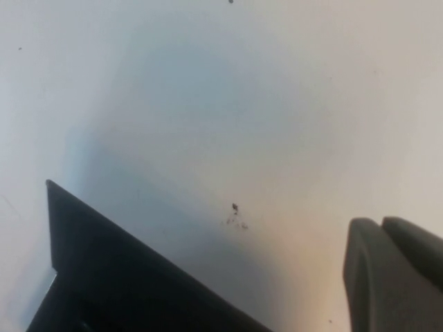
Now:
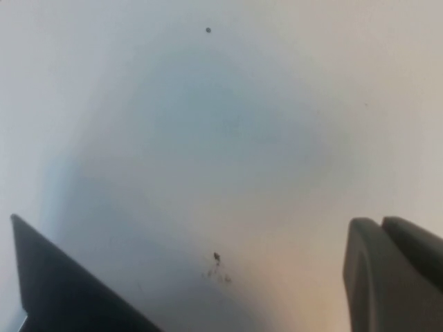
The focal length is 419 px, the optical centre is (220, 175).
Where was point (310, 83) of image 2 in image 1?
[324, 51]
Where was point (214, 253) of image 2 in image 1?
[233, 204]
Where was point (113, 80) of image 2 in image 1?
[140, 46]
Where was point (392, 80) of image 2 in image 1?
[400, 50]
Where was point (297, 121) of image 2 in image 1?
[311, 86]
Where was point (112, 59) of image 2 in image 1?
[139, 26]
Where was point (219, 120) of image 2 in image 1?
[238, 85]
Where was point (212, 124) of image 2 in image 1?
[231, 88]
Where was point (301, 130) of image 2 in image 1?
[314, 95]
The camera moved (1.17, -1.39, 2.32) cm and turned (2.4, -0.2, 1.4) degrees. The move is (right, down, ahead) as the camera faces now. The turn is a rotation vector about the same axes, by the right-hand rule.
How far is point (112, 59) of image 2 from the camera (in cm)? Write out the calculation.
Match in image 1: (139, 26)
Lens distortion: small
Corrected for the turn = (139, 26) rotated by (-2.4, 0.2, -1.4) degrees = (138, 48)
Parallax in x = 138 - 112 = 26 px
Pixels from centre = 138 - 220 = -82 px
Depth = (focal length * move right - pixels from centre * move ahead) / parallax = (419 * 1.17 - (-82) * 2.32) / 26 = (490.23 - (-190.24)) / 26 = 680.47 / 26 = 26.2 cm
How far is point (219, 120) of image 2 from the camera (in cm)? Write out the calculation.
Match in image 1: (238, 85)
Lens distortion: small
Corrected for the turn = (238, 85) rotated by (-2.4, 0.2, -1.4) degrees = (237, 103)
Parallax in x = 237 - 219 = 18 px
Pixels from centre = 237 - 220 = 17 px
Depth = (focal length * move right - pixels from centre * move ahead) / parallax = (419 * 1.17 - 17 * 2.32) / 18 = (490.23 - 39.44) / 18 = 450.79 / 18 = 25.0 cm
